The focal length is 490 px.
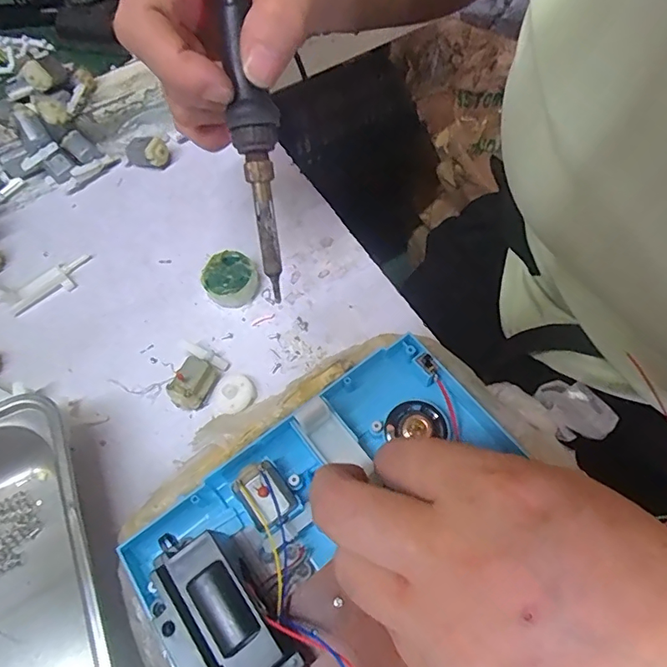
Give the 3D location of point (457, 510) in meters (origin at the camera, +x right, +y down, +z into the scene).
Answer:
(0.036, 0.052, 0.143)

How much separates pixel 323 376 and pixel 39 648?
0.591 feet

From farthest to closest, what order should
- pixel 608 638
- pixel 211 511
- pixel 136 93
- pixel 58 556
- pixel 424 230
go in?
1. pixel 424 230
2. pixel 136 93
3. pixel 58 556
4. pixel 211 511
5. pixel 608 638

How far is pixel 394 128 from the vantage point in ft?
3.265

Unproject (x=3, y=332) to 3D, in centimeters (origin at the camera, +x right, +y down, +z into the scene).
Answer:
(-21.0, -0.1, 31.1)

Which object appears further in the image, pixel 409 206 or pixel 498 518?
pixel 409 206

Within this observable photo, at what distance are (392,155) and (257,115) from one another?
0.879m

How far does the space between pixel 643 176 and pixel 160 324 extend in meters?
0.261

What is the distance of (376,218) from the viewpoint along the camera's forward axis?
1.066 meters

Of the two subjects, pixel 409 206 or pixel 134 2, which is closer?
pixel 134 2

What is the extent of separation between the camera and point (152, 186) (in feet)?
1.183

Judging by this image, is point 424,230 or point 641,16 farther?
point 424,230

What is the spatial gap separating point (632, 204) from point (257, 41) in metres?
0.160

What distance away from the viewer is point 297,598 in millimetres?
198

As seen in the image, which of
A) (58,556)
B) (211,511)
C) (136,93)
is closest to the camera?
(211,511)

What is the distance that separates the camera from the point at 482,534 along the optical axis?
0.137 metres

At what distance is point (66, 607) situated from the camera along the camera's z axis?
23.2 cm

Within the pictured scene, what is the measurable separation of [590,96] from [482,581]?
0.183 metres

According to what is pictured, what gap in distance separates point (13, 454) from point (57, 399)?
0.038 m

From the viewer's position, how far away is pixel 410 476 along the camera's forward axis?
164 millimetres

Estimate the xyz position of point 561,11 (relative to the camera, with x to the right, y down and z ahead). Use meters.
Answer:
(0.094, -0.133, 0.202)

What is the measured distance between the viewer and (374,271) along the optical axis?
31.2 centimetres

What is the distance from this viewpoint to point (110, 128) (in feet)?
1.269
